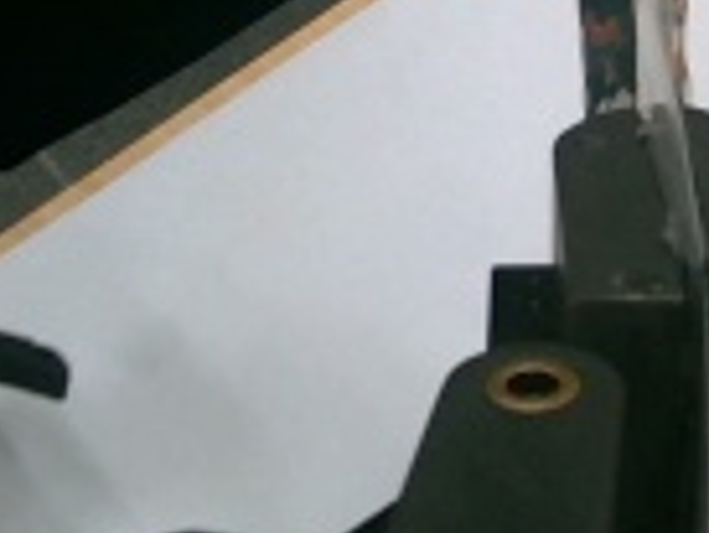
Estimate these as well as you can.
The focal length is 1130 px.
Prompt: between the surface at (494, 375) and the surface at (7, 100) which is further from camera
Response: the surface at (7, 100)

Prompt: Find the depth of the surface at (209, 307). I need it in inches.
Response: approx. 20.5 inches

Prompt: Estimate the distance that separates the surface at (209, 307) and the surface at (494, 375). I need it in inches.
Response: approx. 17.9 inches

Prompt: Depth of the surface at (23, 369) from the viewer (inches)?
Response: approx. 17.4 inches

Prompt: closest to cam between the surface at (706, 49) and the surface at (111, 69)?
Response: the surface at (706, 49)

Prompt: depth of the surface at (364, 432)
I need it in inches.
Response: approx. 17.8 inches

